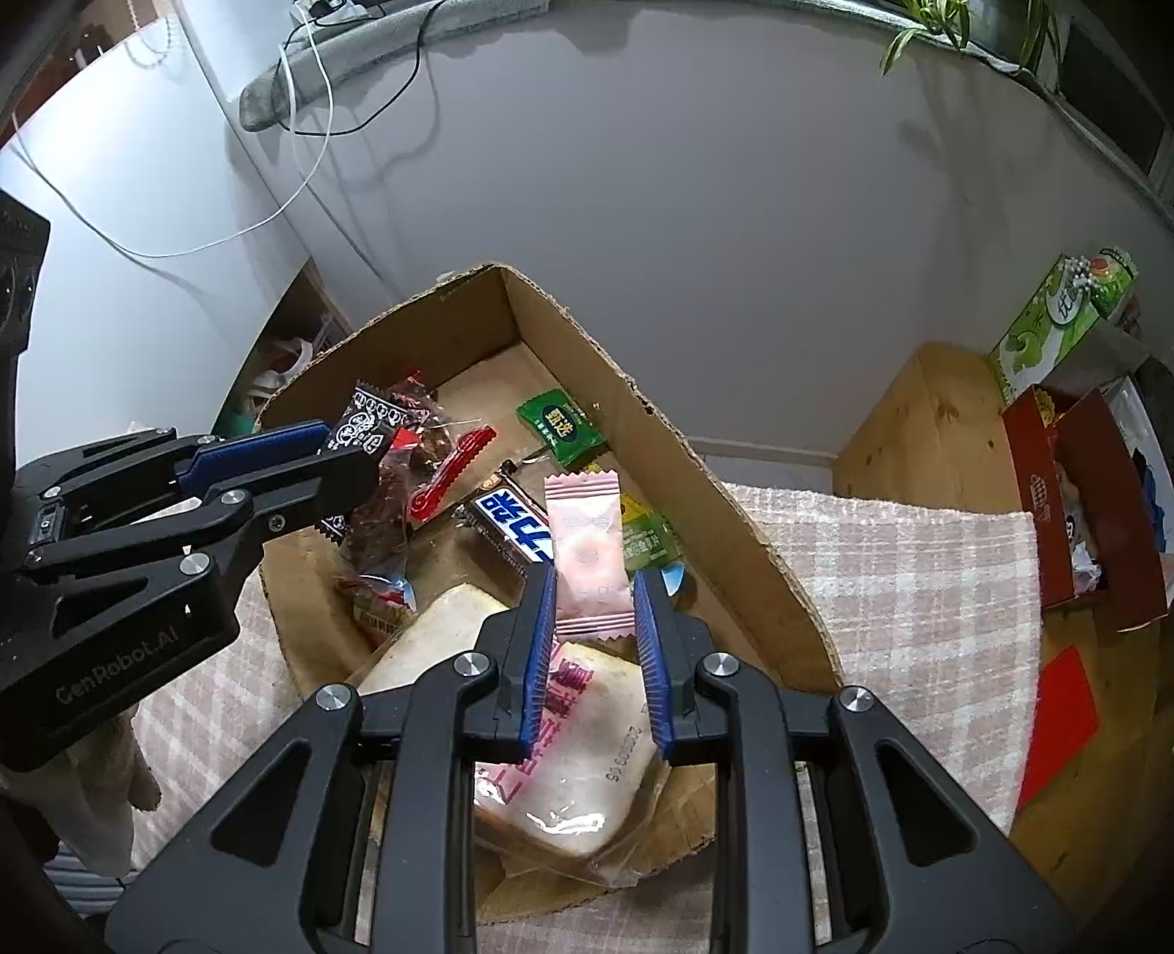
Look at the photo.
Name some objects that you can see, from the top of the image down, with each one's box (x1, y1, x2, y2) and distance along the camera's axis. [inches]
1. cardboard box: [260, 265, 837, 920], 9.8 in
2. green snack packet: [517, 389, 605, 468], 8.7 in
3. green snack packet: [622, 510, 682, 573], 7.5 in
4. packaged white bread: [359, 583, 508, 695], 6.2 in
5. packaged white bread: [475, 643, 656, 860], 4.7 in

